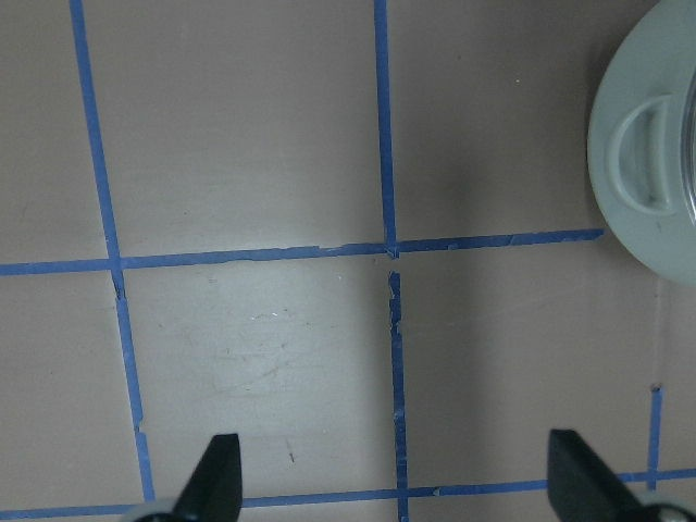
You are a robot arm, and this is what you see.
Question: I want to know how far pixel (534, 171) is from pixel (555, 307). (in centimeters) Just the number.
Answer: 12.2

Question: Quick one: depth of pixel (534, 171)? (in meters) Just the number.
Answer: 0.424

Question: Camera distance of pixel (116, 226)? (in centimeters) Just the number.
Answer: 42.8

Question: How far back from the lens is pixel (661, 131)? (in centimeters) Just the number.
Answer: 30.0

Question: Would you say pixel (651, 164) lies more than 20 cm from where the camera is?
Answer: yes

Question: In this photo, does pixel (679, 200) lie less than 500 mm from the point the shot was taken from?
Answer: yes

